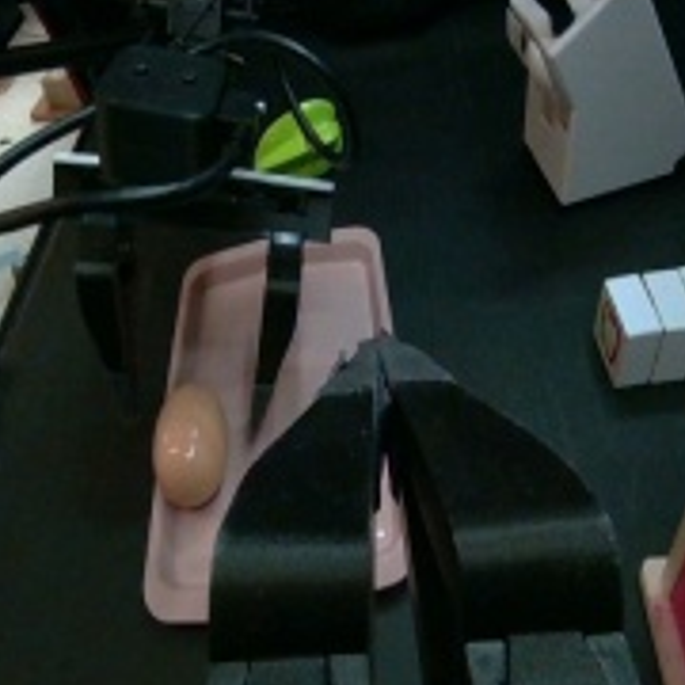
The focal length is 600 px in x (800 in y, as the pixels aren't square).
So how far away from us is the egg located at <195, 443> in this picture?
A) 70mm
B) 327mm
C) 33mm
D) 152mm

B)

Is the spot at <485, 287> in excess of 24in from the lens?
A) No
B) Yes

A)

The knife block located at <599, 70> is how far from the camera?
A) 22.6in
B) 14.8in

B)

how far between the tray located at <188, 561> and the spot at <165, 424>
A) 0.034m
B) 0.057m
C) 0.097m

B)

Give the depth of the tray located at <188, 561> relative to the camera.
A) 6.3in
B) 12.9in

B)

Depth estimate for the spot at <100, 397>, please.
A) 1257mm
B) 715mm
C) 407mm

C)

